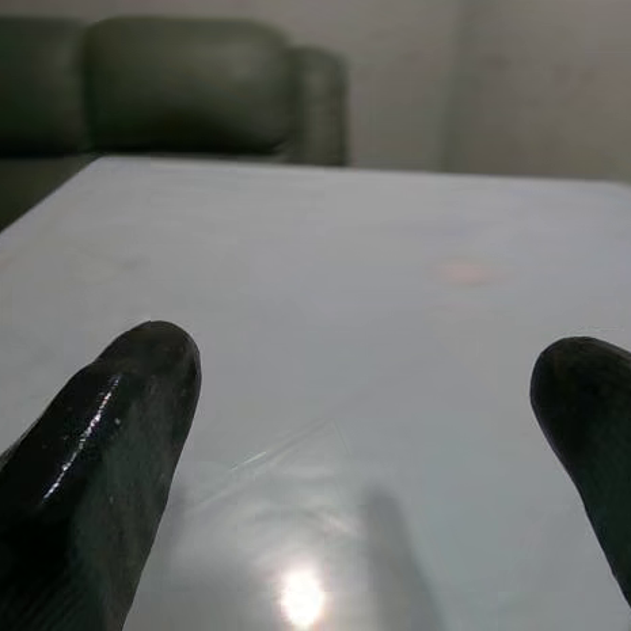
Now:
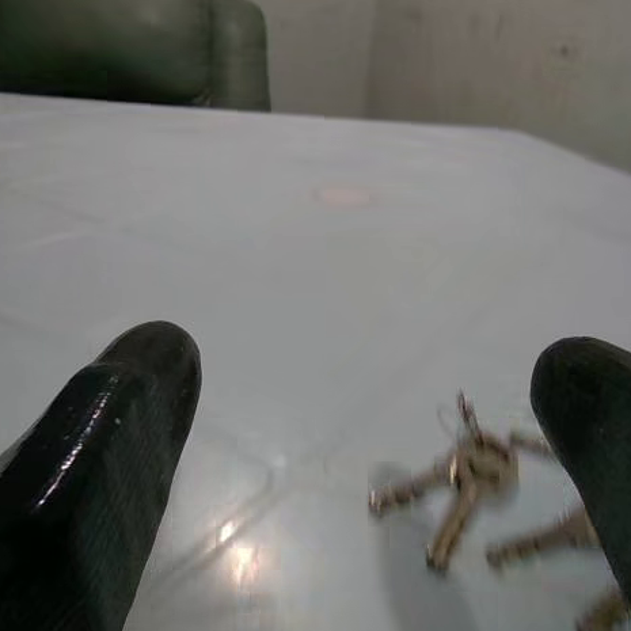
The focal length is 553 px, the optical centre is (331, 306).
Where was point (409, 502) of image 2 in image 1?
out of view
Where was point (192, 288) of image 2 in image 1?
[341, 384]
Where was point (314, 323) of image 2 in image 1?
[470, 429]
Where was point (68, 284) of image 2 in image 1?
[225, 379]
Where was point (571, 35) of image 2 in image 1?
out of view
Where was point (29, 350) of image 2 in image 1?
[207, 458]
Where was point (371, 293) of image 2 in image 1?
[517, 391]
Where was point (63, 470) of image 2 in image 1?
on the gripper
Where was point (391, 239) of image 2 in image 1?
[520, 323]
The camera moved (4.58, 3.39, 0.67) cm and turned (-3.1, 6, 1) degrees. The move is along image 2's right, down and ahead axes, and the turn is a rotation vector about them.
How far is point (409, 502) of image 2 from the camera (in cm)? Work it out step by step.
Match in image 1: out of view, so can't triangulate
Depth ≈ 16.6 cm
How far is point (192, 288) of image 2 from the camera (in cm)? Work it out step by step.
Match in image 1: (341, 384)
Lens distortion: small
Corrected for the turn = (341, 384) rotated by (3.1, -6, -1) degrees = (284, 354)
Disparity in x = 284 - 192 = 92 px
Pixels from centre = 284 - 331 = -47 px
Depth = (focal length × move right - pixels from centre × move ahead) / disparity = (553 × 4.58 - (-47) × 0.67) / 92 = (2532.74 - (-31.49)) / 92 = 2564.23 / 92 = 27.9 cm
